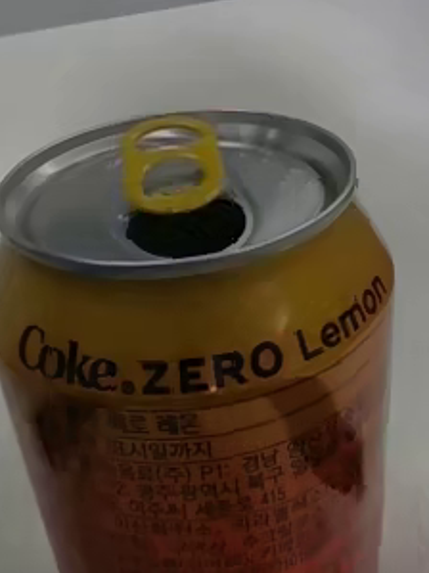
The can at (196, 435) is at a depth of 10.0 cm.
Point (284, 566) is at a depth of 11.8 cm.
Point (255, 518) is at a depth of 10.9 cm.
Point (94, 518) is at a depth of 11.3 cm.
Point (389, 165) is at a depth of 41.9 cm.
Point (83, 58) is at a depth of 67.0 cm.
